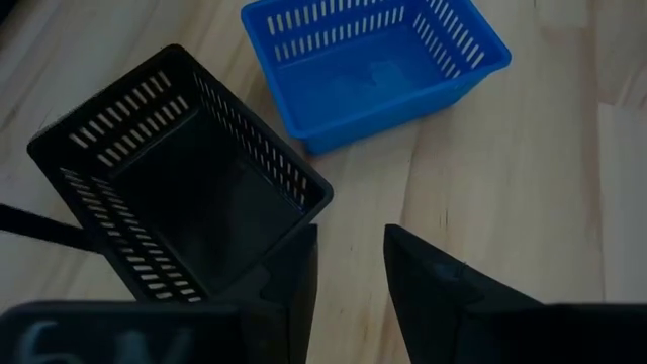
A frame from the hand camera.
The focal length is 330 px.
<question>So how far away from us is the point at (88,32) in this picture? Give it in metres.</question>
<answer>~0.291m</answer>
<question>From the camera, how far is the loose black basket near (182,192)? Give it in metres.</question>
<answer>~0.239m</answer>
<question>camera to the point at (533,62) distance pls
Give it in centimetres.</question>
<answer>~28.2cm</answer>
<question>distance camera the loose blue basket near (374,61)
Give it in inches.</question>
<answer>~11.0in</answer>
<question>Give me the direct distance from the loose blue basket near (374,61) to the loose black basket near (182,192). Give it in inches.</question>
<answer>~7.4in</answer>
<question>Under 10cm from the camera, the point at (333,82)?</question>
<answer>no</answer>
